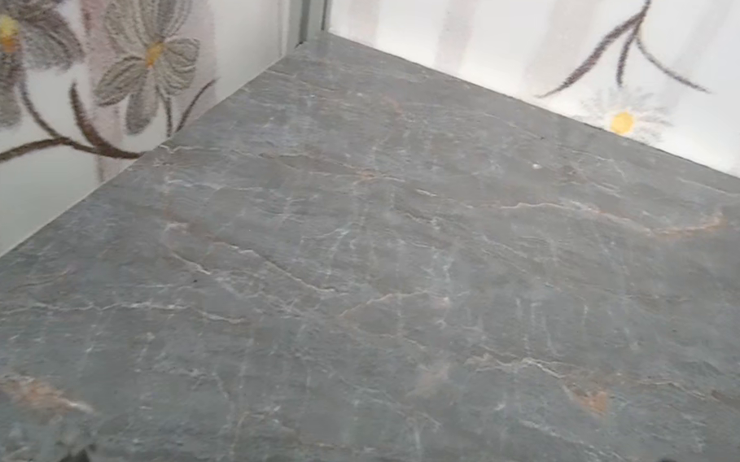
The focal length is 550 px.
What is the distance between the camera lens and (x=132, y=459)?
8.30 inches

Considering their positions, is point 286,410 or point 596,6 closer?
point 286,410

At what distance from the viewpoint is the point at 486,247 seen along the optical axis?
0.329 meters

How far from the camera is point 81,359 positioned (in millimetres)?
236

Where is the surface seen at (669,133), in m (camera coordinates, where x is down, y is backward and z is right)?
(-0.084, -0.485, 0.270)

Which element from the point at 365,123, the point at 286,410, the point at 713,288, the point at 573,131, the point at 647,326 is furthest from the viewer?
the point at 573,131

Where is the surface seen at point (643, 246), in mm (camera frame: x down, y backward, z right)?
(8, -357, 178)

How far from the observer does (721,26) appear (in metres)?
0.429

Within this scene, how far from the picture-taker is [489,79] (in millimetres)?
518

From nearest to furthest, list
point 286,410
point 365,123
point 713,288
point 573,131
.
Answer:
point 286,410 → point 713,288 → point 365,123 → point 573,131

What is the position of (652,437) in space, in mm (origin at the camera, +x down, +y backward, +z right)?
(86, -256, 128)

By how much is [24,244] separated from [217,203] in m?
0.097

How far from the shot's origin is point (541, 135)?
17.22 inches

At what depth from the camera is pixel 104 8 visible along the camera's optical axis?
0.320 metres

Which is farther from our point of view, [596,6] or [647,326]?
[596,6]

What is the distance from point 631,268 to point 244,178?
244 mm

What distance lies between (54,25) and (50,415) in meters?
0.196

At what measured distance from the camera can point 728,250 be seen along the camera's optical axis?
0.369m

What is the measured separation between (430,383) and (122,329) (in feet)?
0.459

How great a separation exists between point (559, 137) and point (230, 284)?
296 millimetres

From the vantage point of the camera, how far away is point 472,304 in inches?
11.61

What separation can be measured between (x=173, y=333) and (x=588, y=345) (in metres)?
0.205
